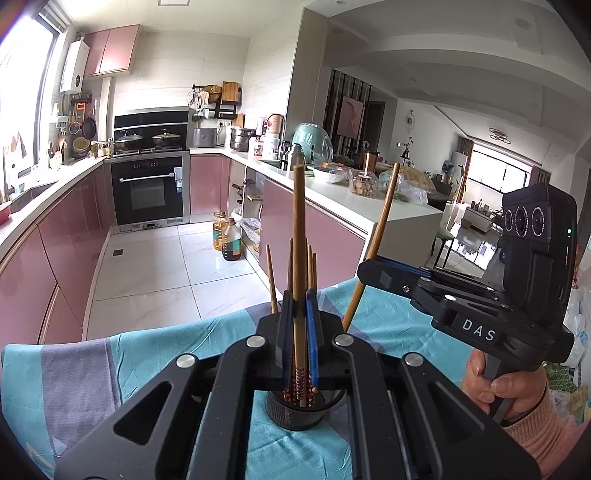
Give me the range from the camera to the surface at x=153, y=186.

approximately 1.8 metres

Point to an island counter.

x=369, y=206

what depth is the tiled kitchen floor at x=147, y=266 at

approximately 1.4 metres

